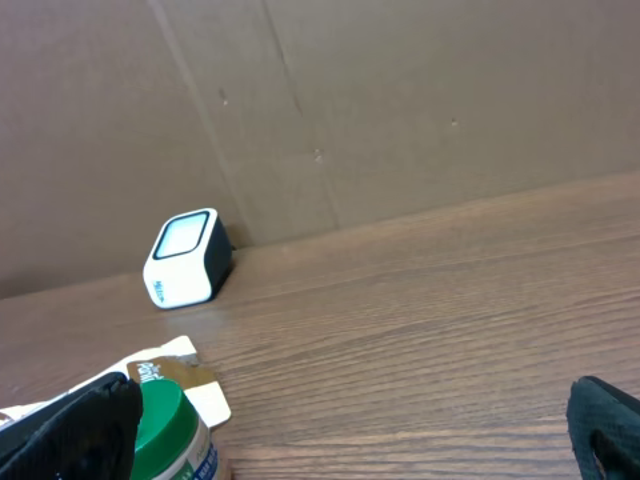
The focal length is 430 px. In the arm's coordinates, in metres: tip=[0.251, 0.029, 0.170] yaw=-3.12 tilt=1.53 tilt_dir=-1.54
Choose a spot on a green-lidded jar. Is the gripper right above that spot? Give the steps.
Green-lidded jar: pixel (175, 451)
Where the gripper would land: below the picture
Gap right in the picture ~ -0.149 m
Gap up in the picture ~ 0.099 m
Picture right, in the arm's axes = (cos(yaw), sin(yaw)) = (cos(-3.12), sin(-3.12)) = (-1.000, -0.022)
Picture up, in the arm's axes = (-sin(yaw), cos(yaw)) = (0.022, -1.000)
Move = gap right * picture right + gap up * picture up = -0.149 * (-1.000, -0.022) + 0.099 * (0.022, -1.000) = (0.151, -0.096) m
Target = tip + move = (0.251, 0.029) + (0.151, -0.096) = (0.402, -0.067) m
Length of the move = sqrt(0.151**2 + (-0.096)**2) = 0.179 m
Lined up (within 0.02 m)? 0.179 >= 0.02, so no
